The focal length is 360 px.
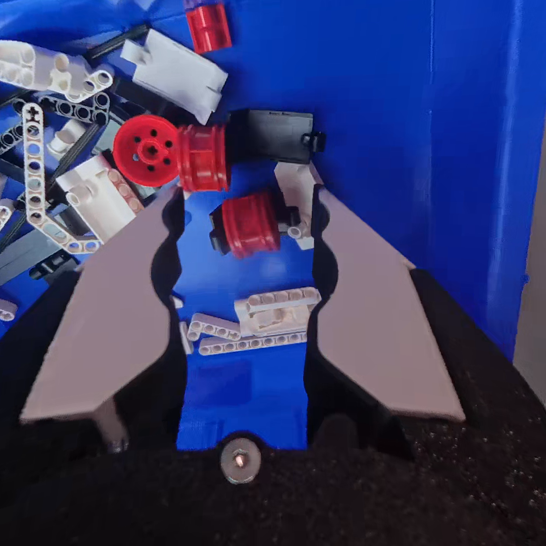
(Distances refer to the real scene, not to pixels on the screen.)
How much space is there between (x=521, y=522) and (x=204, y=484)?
0.043 m

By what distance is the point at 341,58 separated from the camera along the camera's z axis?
0.152 meters

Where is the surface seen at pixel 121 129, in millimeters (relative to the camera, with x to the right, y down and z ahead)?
(-65, -63, 143)

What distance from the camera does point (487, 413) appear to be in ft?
0.222

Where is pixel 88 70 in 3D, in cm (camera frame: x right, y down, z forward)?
(-8.1, -9.0, 14.2)

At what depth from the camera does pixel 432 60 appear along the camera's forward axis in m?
0.153

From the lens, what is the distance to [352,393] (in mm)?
72

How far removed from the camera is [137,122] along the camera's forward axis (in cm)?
14.3

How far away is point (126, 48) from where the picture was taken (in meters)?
0.137

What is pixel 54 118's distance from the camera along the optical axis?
0.159m

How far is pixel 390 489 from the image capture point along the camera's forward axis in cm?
5.4

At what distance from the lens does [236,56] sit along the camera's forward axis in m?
0.149

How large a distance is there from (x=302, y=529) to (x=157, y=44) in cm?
16.8

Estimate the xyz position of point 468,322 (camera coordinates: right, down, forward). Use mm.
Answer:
(42, 9, 83)
